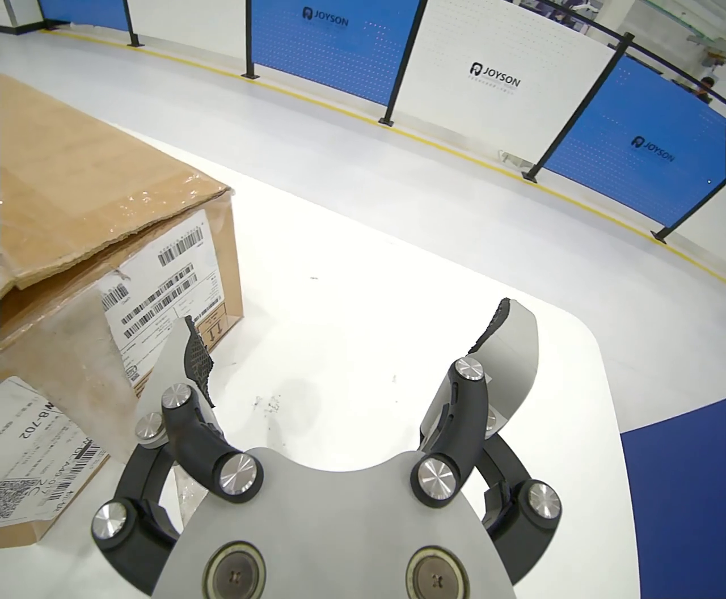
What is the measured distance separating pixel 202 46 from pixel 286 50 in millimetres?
862

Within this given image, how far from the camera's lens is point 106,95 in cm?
178.4

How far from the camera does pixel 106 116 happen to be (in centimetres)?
162.5

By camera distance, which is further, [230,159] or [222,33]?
[222,33]

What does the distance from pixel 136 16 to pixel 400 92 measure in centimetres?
261.9

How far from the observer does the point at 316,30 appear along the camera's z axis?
7.013 feet

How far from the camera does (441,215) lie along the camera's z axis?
1726 millimetres

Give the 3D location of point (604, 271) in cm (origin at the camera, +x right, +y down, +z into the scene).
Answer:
(184.2, -15.2, 178.4)

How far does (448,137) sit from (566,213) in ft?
3.998

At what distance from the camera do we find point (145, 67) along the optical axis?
219.1 cm

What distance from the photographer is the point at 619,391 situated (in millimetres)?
1191

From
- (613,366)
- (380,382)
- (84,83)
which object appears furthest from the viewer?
(84,83)

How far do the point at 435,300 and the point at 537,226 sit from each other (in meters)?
2.099

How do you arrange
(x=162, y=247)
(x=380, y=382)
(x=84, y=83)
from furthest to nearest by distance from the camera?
(x=84, y=83), (x=380, y=382), (x=162, y=247)

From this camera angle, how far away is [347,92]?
241.6cm

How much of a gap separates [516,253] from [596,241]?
3.287 feet

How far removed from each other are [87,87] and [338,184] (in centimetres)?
197.2

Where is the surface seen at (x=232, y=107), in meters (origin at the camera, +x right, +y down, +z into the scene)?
(-0.843, -1.406, 2.022)

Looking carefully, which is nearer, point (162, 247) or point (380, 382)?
point (162, 247)

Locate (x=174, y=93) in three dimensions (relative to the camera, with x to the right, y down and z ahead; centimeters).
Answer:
(-126.6, -150.5, 197.7)

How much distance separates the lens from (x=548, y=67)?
183.3 centimetres

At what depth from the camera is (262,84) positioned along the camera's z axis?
2.451 meters

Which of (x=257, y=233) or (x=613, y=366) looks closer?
(x=257, y=233)
